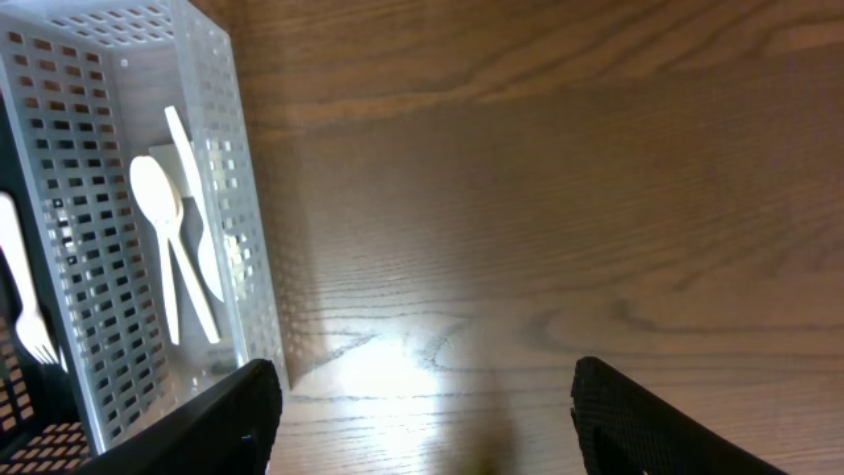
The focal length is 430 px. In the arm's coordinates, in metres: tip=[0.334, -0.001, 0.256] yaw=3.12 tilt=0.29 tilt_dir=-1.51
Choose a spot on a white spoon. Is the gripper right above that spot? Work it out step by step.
White spoon: pixel (156, 195)
Spot straight below the gripper: (428, 231)
Error right in the picture: about -0.220 m
Error up in the picture: about 0.029 m
Picture right, in the arm's axes = (cos(yaw), sin(yaw)) = (cos(3.12), sin(3.12)) = (-1.000, 0.022)
Picture up, in the arm's axes = (-sin(yaw), cos(yaw)) = (-0.022, -1.000)
Move = error right * picture right + error up * picture up = -0.220 * (-1.000, 0.022) + 0.029 * (-0.022, -1.000) = (0.219, -0.034) m
New position = tip + move = (0.334, -0.001) + (0.219, -0.034) = (0.553, -0.035) m
Length of the move = sqrt(0.219^2 + (-0.034)^2) = 0.222 m
Lined up (within 0.02 m)? 0.222 >= 0.02, so no
